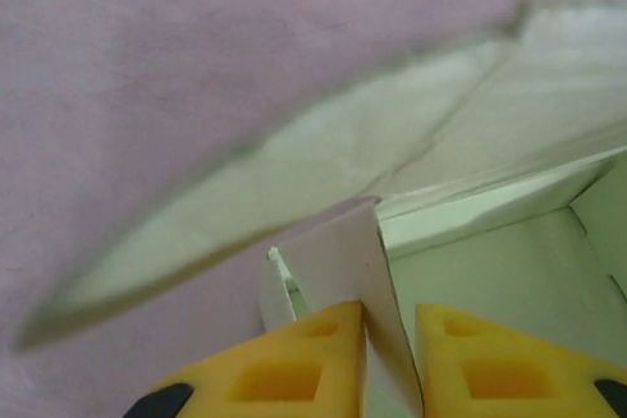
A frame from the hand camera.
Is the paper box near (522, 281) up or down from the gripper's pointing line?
down
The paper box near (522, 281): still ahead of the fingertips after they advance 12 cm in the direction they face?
no
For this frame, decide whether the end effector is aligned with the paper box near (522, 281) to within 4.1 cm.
no
